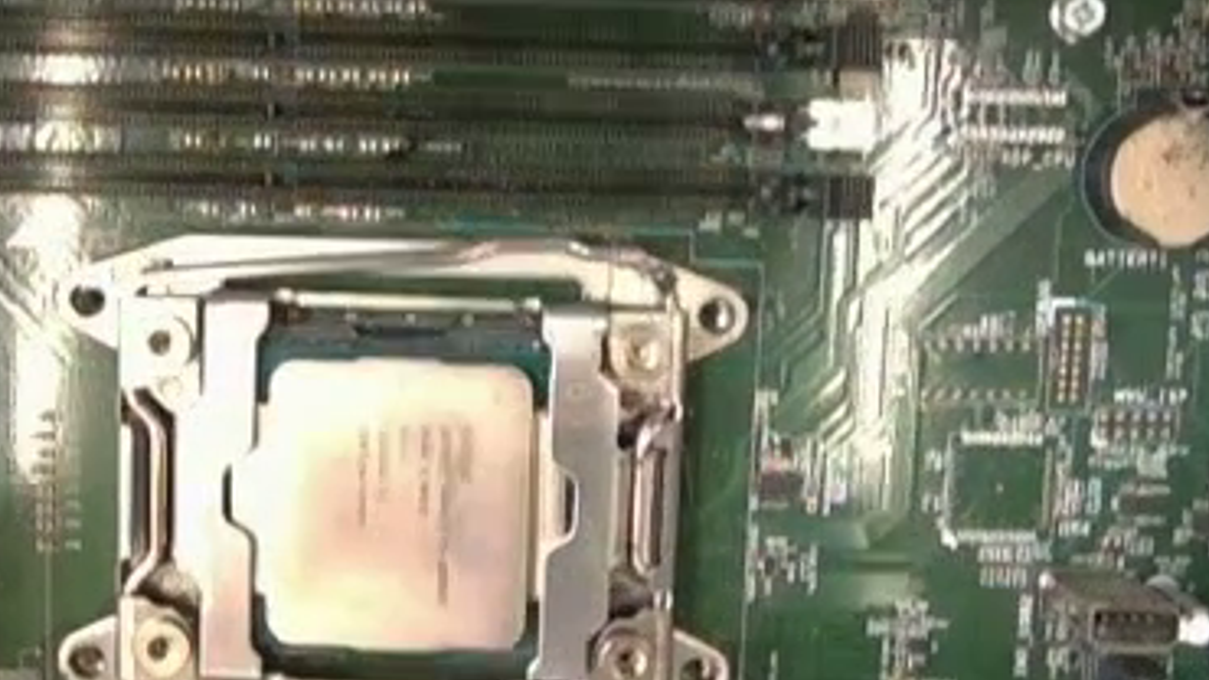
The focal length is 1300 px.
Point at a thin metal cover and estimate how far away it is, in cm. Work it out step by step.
Location: (387, 482)
Endpoints: (238, 496), (532, 513)
Size in pixels = √((532 - 238)² + (513 - 496)²) = 294 px
Physical size ≈ 4.3 cm
Depth = focal length × physical size / size in pixels = 1300 × 4.3 / 294 = 19.0 cm
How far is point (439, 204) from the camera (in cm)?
19.2
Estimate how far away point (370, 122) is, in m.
0.190
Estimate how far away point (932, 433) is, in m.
0.197
